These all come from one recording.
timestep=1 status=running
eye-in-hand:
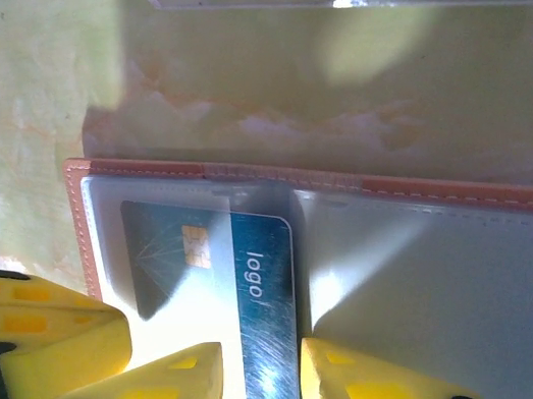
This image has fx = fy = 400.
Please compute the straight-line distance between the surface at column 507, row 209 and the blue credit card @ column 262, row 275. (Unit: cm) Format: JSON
{"value_cm": 5.5}

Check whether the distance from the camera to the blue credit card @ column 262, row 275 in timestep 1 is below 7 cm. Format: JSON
{"value": false}

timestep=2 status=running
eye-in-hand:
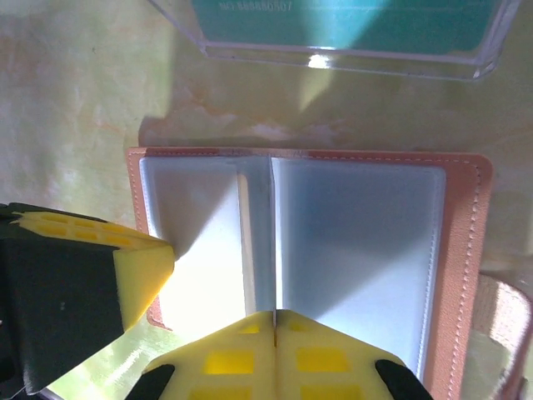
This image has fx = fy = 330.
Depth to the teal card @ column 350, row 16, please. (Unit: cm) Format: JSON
{"value_cm": 9.5}

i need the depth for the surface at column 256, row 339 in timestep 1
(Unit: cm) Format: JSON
{"value_cm": 10.7}

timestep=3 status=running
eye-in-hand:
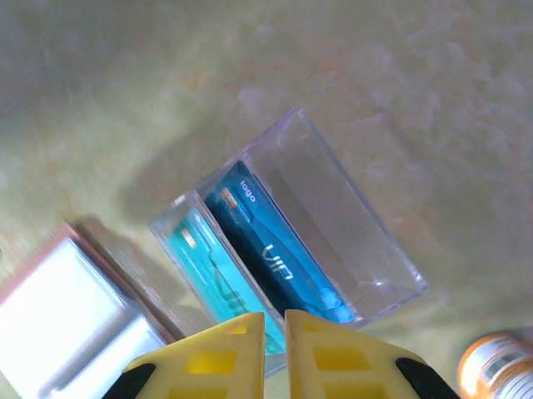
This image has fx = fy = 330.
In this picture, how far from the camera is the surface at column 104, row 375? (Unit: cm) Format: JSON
{"value_cm": 21.0}

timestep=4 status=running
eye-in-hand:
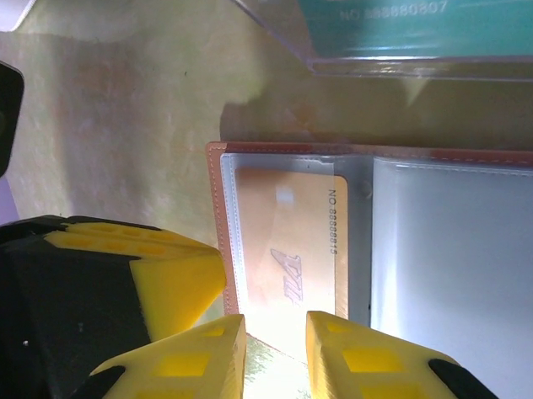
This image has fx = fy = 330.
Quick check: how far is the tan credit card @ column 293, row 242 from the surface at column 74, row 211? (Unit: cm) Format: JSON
{"value_cm": 27.3}

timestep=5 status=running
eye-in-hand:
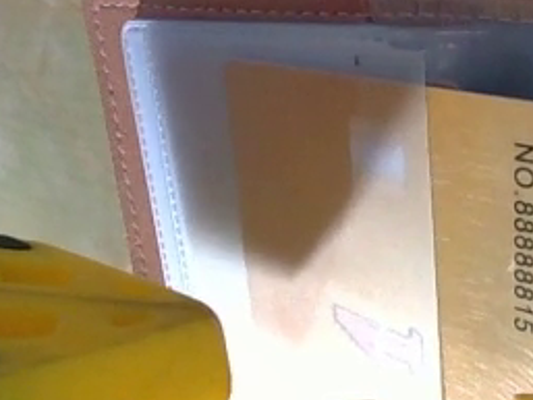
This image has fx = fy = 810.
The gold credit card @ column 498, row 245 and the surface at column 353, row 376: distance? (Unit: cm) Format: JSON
{"value_cm": 3.9}

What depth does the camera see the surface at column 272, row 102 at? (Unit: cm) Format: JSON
{"value_cm": 11.9}

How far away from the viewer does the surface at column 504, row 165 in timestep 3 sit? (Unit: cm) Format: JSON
{"value_cm": 20.0}

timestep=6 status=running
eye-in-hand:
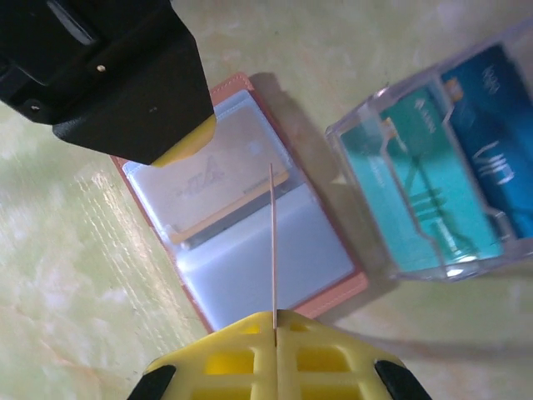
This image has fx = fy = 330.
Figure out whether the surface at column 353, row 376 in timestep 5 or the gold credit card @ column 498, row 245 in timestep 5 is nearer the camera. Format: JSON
{"value": "gold credit card @ column 498, row 245 in timestep 5"}

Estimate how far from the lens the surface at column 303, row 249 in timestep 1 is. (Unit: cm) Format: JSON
{"value_cm": 9.4}

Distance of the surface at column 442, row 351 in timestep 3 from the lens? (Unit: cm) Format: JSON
{"value_cm": 20.2}

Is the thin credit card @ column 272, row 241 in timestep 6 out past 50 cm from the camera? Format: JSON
{"value": false}

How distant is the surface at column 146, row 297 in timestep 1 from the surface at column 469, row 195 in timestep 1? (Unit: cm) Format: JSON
{"value_cm": 9.8}

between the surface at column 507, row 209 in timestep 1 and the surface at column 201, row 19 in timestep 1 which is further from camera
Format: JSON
{"value": "surface at column 201, row 19 in timestep 1"}

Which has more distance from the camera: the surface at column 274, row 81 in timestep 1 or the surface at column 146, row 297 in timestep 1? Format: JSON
{"value": "surface at column 146, row 297 in timestep 1"}

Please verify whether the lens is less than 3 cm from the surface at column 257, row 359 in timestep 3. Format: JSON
{"value": false}

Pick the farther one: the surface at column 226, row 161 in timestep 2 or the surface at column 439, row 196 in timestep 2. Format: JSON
{"value": "surface at column 226, row 161 in timestep 2"}

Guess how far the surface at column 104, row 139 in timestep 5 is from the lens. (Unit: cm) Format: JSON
{"value_cm": 16.5}

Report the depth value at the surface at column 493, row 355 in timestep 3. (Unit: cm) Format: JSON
{"value_cm": 17.9}

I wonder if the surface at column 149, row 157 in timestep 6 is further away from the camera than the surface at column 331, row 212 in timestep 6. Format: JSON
{"value": false}

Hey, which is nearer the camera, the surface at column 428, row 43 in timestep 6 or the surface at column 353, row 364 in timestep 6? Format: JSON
{"value": "surface at column 353, row 364 in timestep 6"}

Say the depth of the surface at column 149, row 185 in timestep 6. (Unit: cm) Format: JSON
{"value_cm": 20.8}

